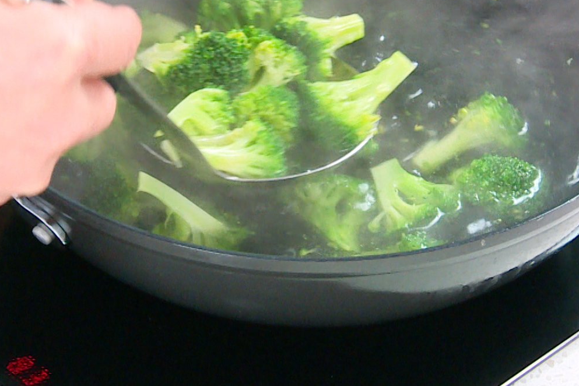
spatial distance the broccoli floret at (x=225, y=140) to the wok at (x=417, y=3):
13.7 cm
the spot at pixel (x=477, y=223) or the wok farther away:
the wok
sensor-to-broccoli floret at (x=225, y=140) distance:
54.1 cm
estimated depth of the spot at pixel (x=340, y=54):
60.5 cm
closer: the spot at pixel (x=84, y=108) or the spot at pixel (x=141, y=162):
the spot at pixel (x=84, y=108)
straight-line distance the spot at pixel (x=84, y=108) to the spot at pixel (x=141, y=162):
11.5 cm
